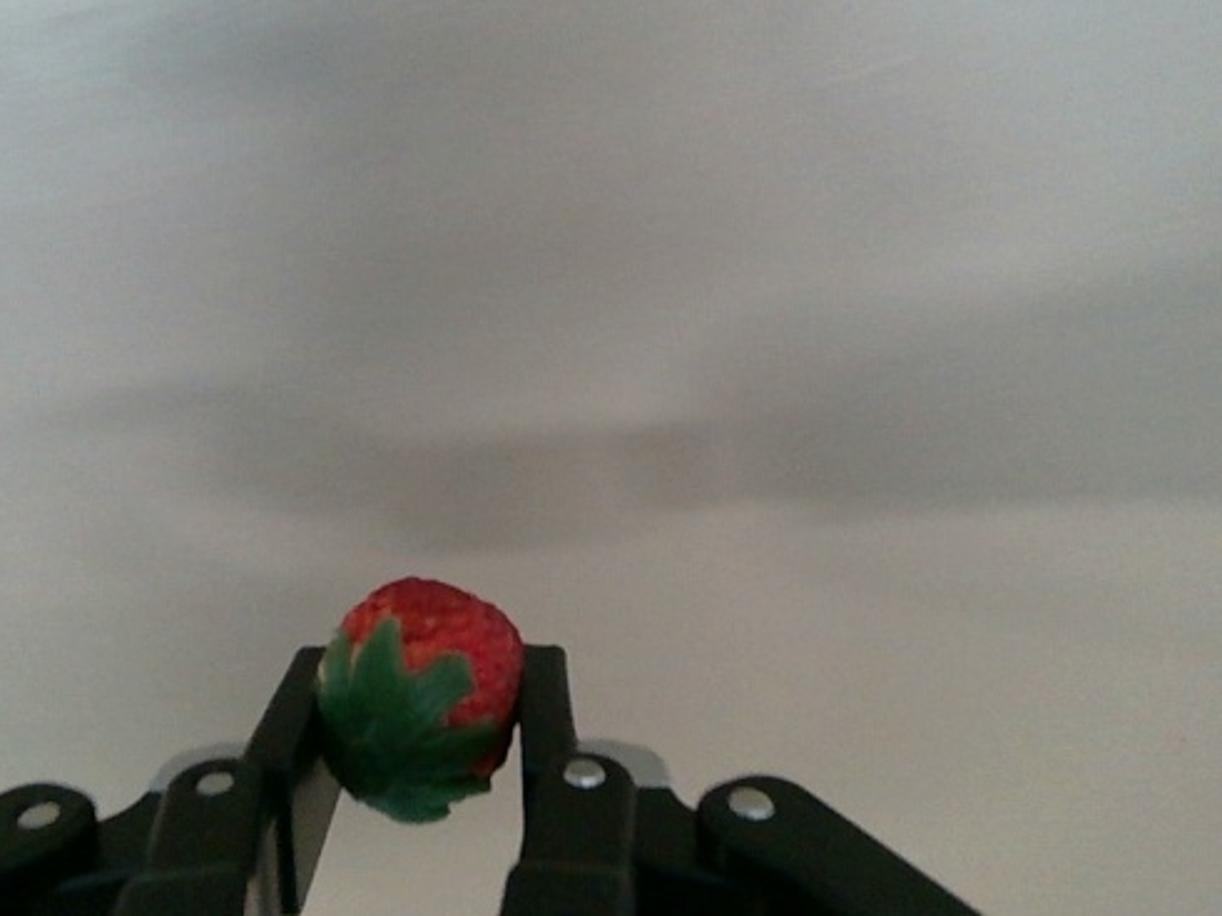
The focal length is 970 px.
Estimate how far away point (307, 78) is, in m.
0.20
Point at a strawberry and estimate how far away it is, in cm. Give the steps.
Pixel: (421, 668)
Edge pixels: (396, 817), (436, 581)
Size in pixels = √((436 - 396)² + (817 - 581)²) = 239 px
Physical size ≈ 3.2 cm
Depth = focal length × physical size / size in pixels = 970 × 3.2 / 239 = 13.0 cm
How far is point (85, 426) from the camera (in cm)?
24.5
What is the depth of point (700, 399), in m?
0.21
